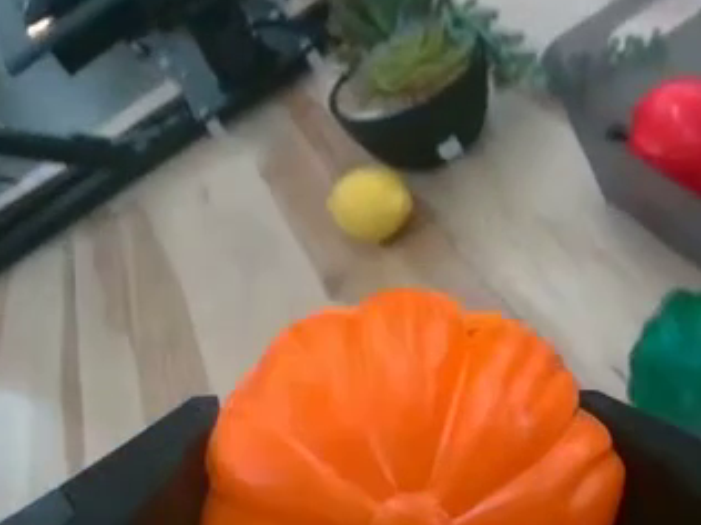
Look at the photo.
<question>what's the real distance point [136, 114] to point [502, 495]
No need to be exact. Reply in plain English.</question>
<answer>The distance separating point [136, 114] and point [502, 495] is roughly 0.75 metres.</answer>
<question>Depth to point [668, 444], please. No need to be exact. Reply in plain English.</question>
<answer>Point [668, 444] is at a depth of 0.09 metres.</answer>
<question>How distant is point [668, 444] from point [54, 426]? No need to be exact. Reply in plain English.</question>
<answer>Straight-line distance, point [54, 426] to point [668, 444]: 0.45 metres.</answer>
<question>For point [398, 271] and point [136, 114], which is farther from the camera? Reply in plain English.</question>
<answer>Of point [398, 271] and point [136, 114], the one with the larger depth is point [136, 114].</answer>
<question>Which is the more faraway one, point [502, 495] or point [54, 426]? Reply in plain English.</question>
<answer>Between point [502, 495] and point [54, 426], the one lying at greater depth is point [54, 426].</answer>
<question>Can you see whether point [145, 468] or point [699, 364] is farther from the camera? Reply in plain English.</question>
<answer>Seen from the camera, of point [145, 468] and point [699, 364] the further one is point [699, 364].</answer>
